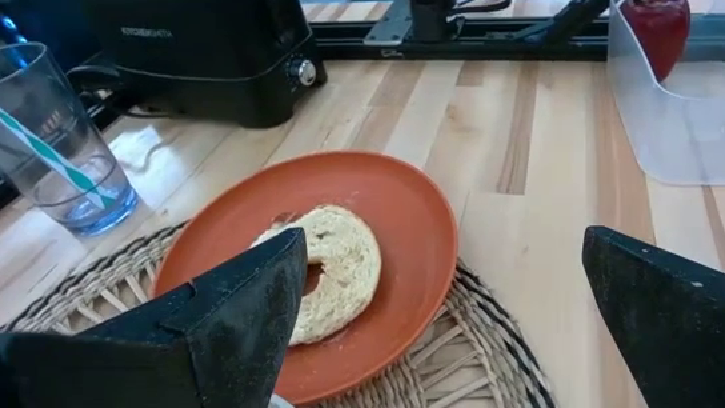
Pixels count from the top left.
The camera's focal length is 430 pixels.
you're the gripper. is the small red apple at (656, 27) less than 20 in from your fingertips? yes
